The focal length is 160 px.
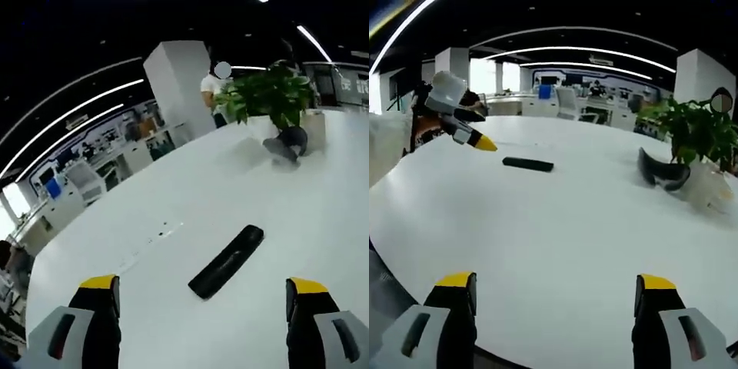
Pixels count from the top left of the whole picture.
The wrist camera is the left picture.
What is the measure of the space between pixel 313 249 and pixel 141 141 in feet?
8.199

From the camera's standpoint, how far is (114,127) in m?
4.656

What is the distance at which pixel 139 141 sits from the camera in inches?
94.28

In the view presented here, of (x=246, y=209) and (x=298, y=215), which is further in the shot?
(x=246, y=209)

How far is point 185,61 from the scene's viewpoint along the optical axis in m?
2.339

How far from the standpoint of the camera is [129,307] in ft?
0.707

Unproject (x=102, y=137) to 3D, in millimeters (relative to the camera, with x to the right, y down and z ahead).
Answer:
(-2639, -1529, 4574)

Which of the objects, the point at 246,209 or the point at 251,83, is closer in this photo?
the point at 246,209

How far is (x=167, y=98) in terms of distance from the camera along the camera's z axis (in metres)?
2.888

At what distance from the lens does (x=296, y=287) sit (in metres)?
0.067

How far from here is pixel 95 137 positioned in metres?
4.472

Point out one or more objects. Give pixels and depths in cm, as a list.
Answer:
- long black remote control [227,260]: 22.5 cm
- white table [335,207]: 20.9 cm
- potted green plant [270,92]: 39.0 cm

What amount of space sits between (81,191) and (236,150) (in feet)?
5.982

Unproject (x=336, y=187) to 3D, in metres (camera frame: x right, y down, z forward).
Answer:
(0.336, -0.001, 0.245)

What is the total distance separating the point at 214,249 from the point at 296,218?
0.542 ft

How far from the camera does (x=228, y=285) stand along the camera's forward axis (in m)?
0.197

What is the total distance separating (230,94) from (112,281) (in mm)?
579

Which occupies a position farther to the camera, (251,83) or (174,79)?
(174,79)
